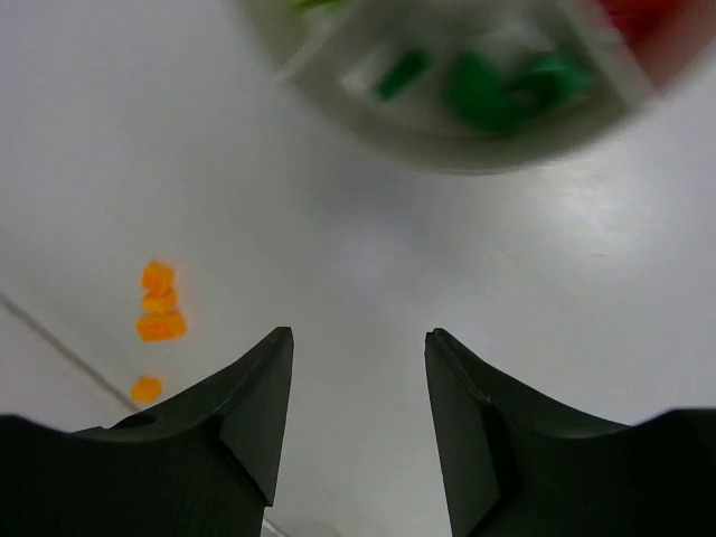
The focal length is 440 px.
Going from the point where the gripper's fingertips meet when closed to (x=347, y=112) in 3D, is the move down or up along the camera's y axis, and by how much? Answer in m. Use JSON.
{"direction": "up", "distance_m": 0.080}

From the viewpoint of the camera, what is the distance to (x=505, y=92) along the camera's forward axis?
0.16 metres

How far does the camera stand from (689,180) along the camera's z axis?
0.656ft

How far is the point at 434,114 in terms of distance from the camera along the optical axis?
18.2cm

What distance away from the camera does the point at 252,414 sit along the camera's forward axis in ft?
0.31

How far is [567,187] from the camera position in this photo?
8.39 inches

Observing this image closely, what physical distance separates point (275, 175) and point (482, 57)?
0.13m

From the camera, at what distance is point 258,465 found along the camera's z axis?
100mm

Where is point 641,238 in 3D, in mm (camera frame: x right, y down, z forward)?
(136, -17, 215)

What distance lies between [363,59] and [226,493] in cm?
16.7

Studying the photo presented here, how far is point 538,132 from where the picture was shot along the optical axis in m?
0.14

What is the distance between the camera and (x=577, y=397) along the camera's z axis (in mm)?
257

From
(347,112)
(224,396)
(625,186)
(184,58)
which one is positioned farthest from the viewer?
(184,58)

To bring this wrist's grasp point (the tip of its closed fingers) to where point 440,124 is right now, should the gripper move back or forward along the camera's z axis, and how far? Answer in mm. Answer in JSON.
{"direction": "forward", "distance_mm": 33}

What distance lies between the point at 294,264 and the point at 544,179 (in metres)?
0.14

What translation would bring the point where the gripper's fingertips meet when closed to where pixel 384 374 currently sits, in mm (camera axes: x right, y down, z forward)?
(14, 42, 132)

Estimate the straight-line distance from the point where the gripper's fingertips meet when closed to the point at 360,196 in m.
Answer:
0.11

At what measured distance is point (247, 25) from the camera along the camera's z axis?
13.5 cm

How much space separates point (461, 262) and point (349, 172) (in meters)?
0.08

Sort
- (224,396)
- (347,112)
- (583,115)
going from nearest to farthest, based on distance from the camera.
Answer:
(224,396), (583,115), (347,112)

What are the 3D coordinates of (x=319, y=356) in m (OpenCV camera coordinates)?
(-0.030, 0.053, 0.286)

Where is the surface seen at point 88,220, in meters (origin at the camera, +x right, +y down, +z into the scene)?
(-0.181, -0.035, 0.284)

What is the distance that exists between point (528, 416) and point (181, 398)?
0.218 feet

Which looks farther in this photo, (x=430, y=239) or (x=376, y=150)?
(x=430, y=239)

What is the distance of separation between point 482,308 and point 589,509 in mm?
202

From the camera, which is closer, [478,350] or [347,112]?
[347,112]

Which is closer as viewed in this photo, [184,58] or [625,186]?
[625,186]
